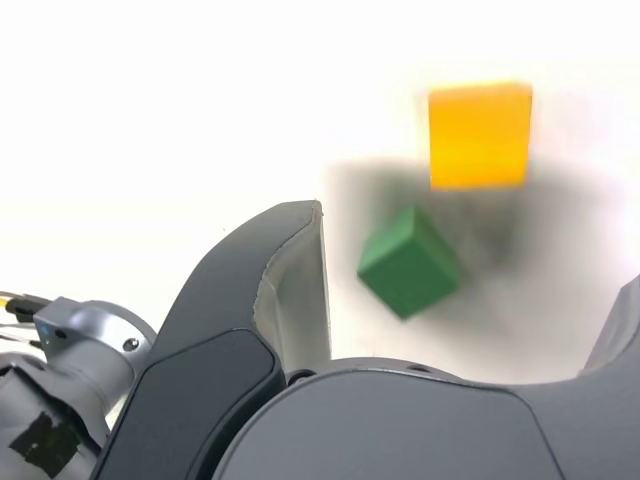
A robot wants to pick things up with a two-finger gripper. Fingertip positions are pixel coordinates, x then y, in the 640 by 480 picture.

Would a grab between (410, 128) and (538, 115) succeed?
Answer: Yes

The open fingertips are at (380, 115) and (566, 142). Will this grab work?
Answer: Yes

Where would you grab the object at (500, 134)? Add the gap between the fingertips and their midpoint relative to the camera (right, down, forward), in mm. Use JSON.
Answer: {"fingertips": [[406, 133], [543, 117]], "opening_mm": 63, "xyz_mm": [76, -56, 191]}

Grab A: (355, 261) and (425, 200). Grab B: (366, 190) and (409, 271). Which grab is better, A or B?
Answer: A

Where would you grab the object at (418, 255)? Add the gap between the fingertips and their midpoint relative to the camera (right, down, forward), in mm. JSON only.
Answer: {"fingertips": [[344, 225], [460, 290]], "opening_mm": 81, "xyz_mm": [51, 11, 235]}

